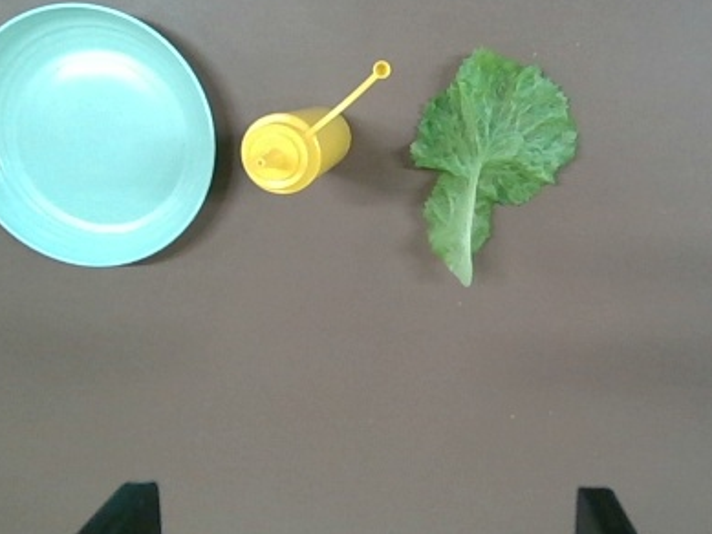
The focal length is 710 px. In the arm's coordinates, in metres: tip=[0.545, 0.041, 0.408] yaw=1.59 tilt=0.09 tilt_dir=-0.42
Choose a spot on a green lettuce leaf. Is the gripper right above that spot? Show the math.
Green lettuce leaf: pixel (496, 134)
Spot straight below the gripper: (421, 221)
Error right in the image: about 0.058 m
Error up in the image: about 0.069 m
Image right, in the arm's axes = (cos(yaw), sin(yaw)) = (cos(1.59), sin(1.59)) = (-0.019, 1.000)
Image up, in the arm's axes = (-sin(yaw), cos(yaw)) = (-1.000, -0.019)
Move = error right * image right + error up * image up = 0.058 * (-0.019, 1.000) + 0.069 * (-1.000, -0.019) = (-0.070, 0.057) m
Target = tip + move = (0.545, 0.041) + (-0.070, 0.057) = (0.475, 0.098) m
Length of the move = sqrt((-0.070)^2 + 0.057^2) = 0.090 m
Lined up (within 0.02 m)? 0.090 >= 0.02, so no
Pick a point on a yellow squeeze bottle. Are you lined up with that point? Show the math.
Yellow squeeze bottle: pixel (293, 147)
Spot straight below the gripper: (421, 221)
Error right in the image: about -0.068 m
Error up in the image: about 0.068 m
Image right, in the arm's axes = (cos(yaw), sin(yaw)) = (cos(1.59), sin(1.59)) = (-0.019, 1.000)
Image up, in the arm's axes = (-sin(yaw), cos(yaw)) = (-1.000, -0.019)
Move = error right * image right + error up * image up = -0.068 * (-0.019, 1.000) + 0.068 * (-1.000, -0.019) = (-0.067, -0.069) m
Target = tip + move = (0.545, 0.041) + (-0.067, -0.069) = (0.478, -0.028) m
Length of the move = sqrt((-0.067)^2 + (-0.069)^2) = 0.096 m
Lined up (within 0.02 m)? 0.096 >= 0.02, so no
